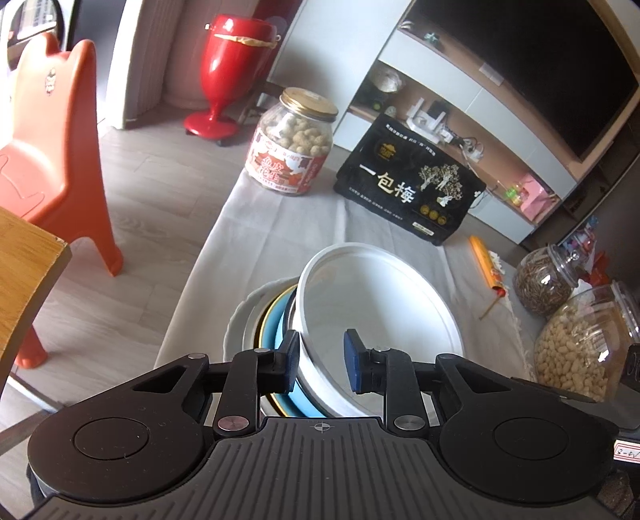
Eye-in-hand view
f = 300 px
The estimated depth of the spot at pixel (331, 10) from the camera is 40.8 in.
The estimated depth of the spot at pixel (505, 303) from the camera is 22.1 in.
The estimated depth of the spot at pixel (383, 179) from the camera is 19.4 in.
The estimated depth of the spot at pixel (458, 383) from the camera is 2.9 in.
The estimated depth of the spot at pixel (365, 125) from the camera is 59.8 in.
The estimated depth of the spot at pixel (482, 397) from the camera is 2.5 in.
